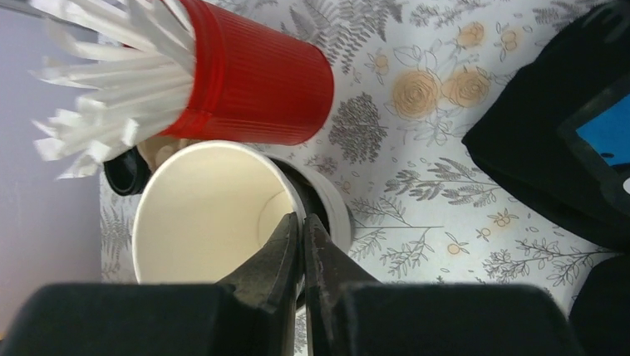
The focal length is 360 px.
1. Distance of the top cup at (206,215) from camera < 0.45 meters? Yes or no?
Yes.
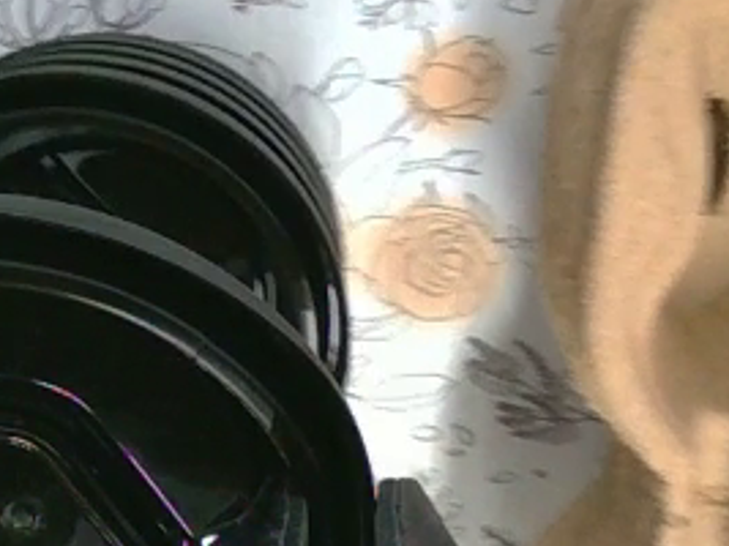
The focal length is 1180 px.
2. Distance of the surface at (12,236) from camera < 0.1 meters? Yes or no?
No.
